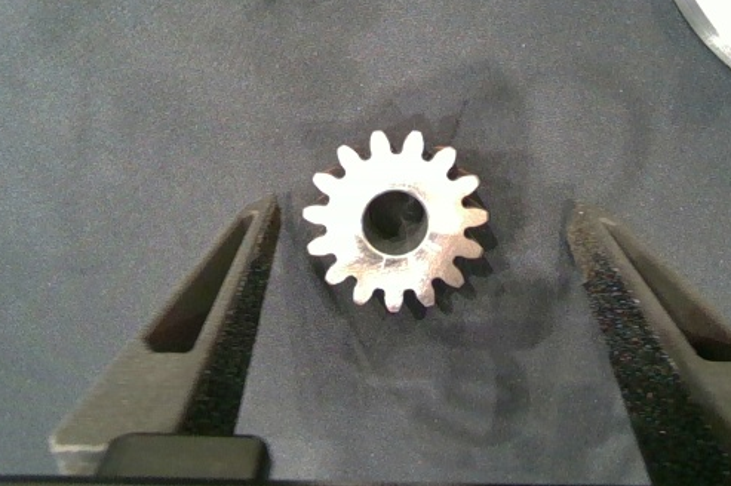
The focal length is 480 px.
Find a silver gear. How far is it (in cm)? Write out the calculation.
Location: (392, 171)
Edges: (382, 133), (406, 289)
Size in pixels = √((406 - 382)² + (289 - 133)²) = 158 px
Physical size ≈ 3.5 cm
Depth = focal length · physical size / size in pixels = 480 · 3.5 / 158 = 10.6 cm
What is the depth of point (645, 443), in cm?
8.6
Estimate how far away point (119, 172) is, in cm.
13.3
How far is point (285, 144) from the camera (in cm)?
13.1
